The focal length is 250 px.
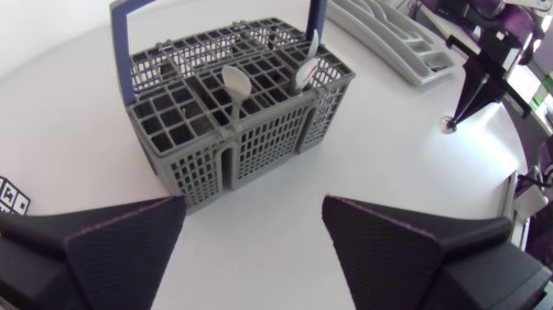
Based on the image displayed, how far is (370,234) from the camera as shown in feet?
0.242

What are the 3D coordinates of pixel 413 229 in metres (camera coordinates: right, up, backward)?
(0.035, -0.019, -0.055)

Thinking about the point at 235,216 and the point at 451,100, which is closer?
the point at 235,216

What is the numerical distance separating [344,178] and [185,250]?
21.0 cm

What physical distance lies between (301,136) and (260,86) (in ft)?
0.331

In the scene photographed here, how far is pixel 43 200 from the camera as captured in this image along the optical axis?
0.217 m

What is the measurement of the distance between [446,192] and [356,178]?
0.170m

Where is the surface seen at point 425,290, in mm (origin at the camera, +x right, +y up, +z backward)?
(37, -34, -47)

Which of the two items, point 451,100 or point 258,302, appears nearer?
point 258,302

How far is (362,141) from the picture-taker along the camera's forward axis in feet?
1.180

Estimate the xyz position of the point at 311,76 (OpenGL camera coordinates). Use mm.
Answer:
(33, 72, -222)

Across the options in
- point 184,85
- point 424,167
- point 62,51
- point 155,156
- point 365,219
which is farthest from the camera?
point 62,51

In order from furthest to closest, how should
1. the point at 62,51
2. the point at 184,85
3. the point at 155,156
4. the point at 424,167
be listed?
the point at 62,51, the point at 424,167, the point at 184,85, the point at 155,156

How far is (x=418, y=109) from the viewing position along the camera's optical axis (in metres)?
0.435

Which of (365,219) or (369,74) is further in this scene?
(369,74)

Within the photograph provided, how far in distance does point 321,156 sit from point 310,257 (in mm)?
136

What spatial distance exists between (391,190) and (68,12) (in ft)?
2.457

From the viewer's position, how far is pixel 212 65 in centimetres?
21.8

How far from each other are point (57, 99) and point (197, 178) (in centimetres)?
35.2

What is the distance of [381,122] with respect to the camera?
390mm

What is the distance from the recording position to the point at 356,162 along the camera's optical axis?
0.335m

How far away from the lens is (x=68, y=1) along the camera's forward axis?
34.1 cm

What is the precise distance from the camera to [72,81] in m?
0.339
